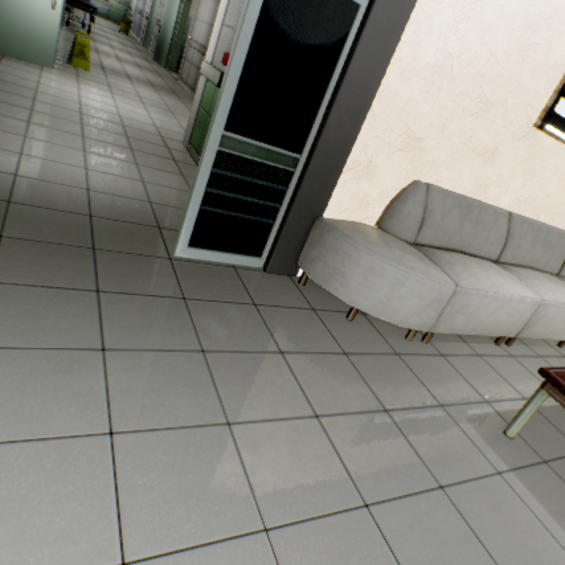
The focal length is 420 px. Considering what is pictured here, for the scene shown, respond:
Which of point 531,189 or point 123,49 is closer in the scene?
point 531,189

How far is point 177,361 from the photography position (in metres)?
2.22

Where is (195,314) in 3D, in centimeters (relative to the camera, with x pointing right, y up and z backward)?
(-52, -19, -263)

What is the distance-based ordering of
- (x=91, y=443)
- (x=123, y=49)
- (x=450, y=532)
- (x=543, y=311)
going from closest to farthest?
1. (x=91, y=443)
2. (x=450, y=532)
3. (x=543, y=311)
4. (x=123, y=49)

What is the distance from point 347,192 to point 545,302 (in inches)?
83.8

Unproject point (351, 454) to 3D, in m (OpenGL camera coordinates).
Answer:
(0.35, -0.84, -2.09)

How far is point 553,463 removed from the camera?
103 inches

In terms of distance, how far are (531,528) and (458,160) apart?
9.14 feet

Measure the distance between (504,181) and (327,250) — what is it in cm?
212

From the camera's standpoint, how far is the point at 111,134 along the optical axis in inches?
204

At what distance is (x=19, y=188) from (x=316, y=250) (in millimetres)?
2231

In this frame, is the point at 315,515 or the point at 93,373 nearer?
the point at 315,515

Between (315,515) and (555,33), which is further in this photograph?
(555,33)

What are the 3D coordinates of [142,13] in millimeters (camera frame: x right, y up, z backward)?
(-5799, 11241, -17816)

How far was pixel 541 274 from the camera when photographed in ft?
14.2

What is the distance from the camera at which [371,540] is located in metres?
1.72

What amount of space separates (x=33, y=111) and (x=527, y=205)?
18.0ft

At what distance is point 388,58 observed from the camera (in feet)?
9.29

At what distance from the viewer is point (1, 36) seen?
20.7ft

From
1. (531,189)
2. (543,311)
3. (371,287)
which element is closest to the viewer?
(371,287)

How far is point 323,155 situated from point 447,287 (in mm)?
1341

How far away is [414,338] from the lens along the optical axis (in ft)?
11.3

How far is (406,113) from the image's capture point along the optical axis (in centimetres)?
316
